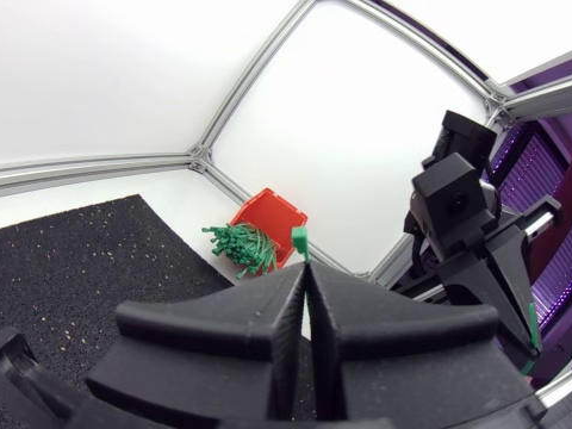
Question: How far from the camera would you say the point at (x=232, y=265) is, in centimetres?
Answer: 57.1

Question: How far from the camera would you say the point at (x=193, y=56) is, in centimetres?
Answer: 54.3

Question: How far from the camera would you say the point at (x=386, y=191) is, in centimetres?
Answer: 75.9

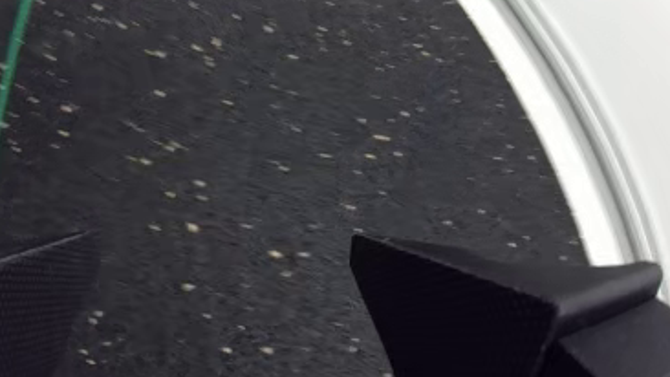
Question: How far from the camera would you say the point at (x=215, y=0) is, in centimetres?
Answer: 34.6

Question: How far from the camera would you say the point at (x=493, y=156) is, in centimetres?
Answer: 37.2

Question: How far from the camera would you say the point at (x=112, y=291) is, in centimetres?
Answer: 23.9

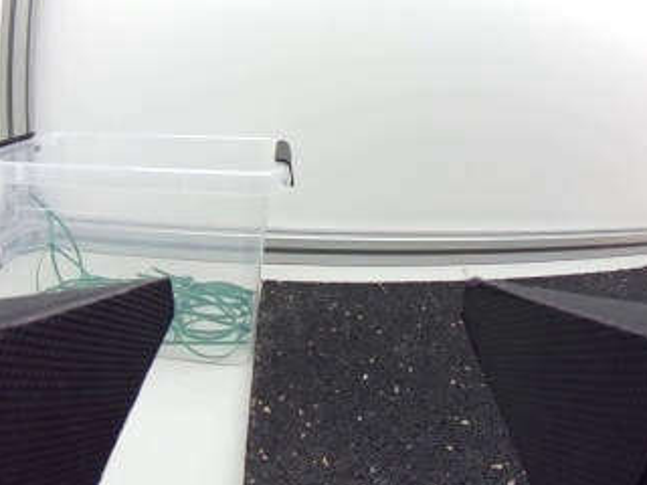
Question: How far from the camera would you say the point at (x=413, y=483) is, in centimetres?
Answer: 25.9

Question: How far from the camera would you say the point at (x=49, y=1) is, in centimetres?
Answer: 50.4

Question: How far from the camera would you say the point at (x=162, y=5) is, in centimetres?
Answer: 52.5

